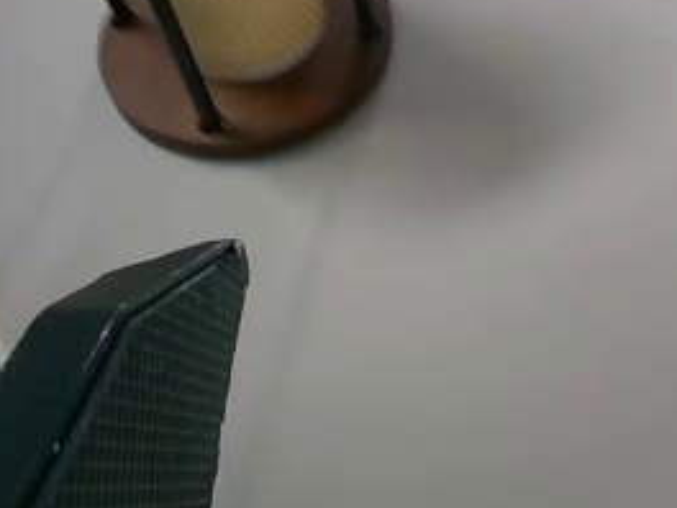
Point (601, 1) is how far from the camera? Report lengths in m.

approx. 0.366 m

Point (291, 55) is how far from the camera? Report lengths in m.

approx. 0.347 m

Point (188, 188) is how far from the camera? Report lengths in m.

approx. 0.349 m

Point (606, 83) is how far from the camera? Report lengths in m.

approx. 0.346 m

Point (26, 288) is how far from the camera? Report lengths in m.

approx. 0.338 m

Point (506, 65) is how far from the camera? Report lengths in m.

approx. 0.356 m

how far apart point (601, 1) and point (188, 188)
Report lengths in m.

approx. 0.165 m

In this photo, does point (198, 293) lie less than 0.2 m from the point the shot was taken from? Return a boolean.

true

